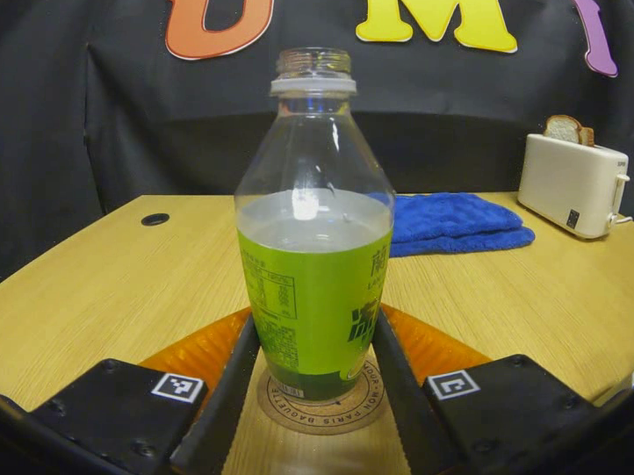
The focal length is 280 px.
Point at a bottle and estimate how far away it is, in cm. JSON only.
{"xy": [314, 195], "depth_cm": 8.9}
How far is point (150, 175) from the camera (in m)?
0.580
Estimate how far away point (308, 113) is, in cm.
9.5
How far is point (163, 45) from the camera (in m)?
0.470
